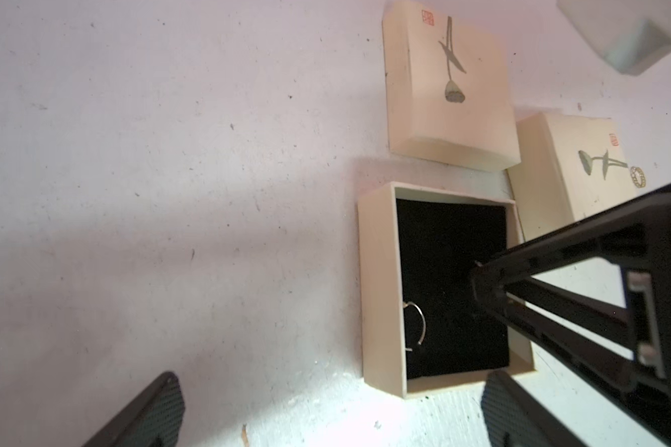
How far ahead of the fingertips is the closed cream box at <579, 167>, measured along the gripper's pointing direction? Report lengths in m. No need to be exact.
0.14 metres
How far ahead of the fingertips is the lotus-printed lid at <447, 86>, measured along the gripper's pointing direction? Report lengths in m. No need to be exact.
0.15 metres
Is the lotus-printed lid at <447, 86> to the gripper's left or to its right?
right
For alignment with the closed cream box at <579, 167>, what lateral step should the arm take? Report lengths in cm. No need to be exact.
16 centimetres to the right
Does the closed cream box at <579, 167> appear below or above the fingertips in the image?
above
